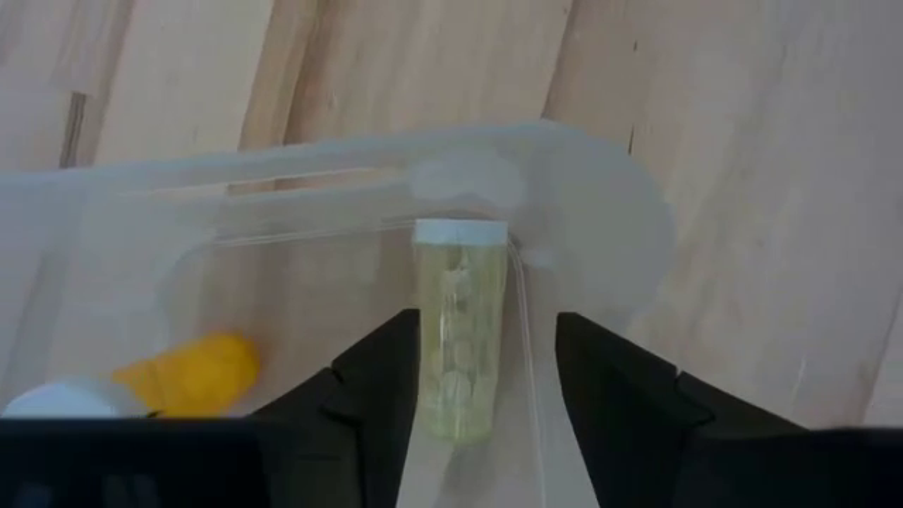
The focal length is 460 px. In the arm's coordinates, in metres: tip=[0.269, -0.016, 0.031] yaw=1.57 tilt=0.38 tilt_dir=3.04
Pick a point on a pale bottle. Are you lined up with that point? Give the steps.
Pale bottle: pixel (460, 330)
Going straight down, the gripper lands at: (488, 328)
Gap right in the image: about -0.007 m
Gap up in the image: about 0.000 m
Image right, in the arm's axes = (cos(yaw), sin(yaw)) = (cos(1.57), sin(1.57)) = (0.001, 1.000)
Image up, in the arm's axes = (-sin(yaw), cos(yaw)) = (-1.000, 0.001)
Move = gap right * image right + gap up * image up = -0.007 * (0.001, 1.000) + 0.000 * (-1.000, 0.001) = (0.000, -0.007) m
Target = tip + move = (0.269, -0.016) + (0.000, -0.007) = (0.269, -0.023) m
Length of the move = sqrt(0.000^2 + (-0.007)^2) = 0.007 m
Lined up (within 0.02 m)? 0.007 < 0.02, so yes
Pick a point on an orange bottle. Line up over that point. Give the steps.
Orange bottle: pixel (191, 374)
Going straight down, the gripper lands at: (488, 328)
Gap right in the image: about -0.076 m
Gap up in the image: about -0.009 m
Image right, in the arm's axes = (cos(yaw), sin(yaw)) = (cos(1.57), sin(1.57)) = (0.001, 1.000)
Image up, in the arm's axes = (-sin(yaw), cos(yaw)) = (-1.000, 0.001)
Move = gap right * image right + gap up * image up = -0.076 * (0.001, 1.000) + (-0.009) * (-1.000, 0.001) = (0.009, -0.076) m
Target = tip + move = (0.269, -0.016) + (0.009, -0.076) = (0.278, -0.092) m
Length of the move = sqrt(0.009^2 + (-0.076)^2) = 0.077 m
Lined up before moving (within 0.02 m)? 0.077 >= 0.02, so no
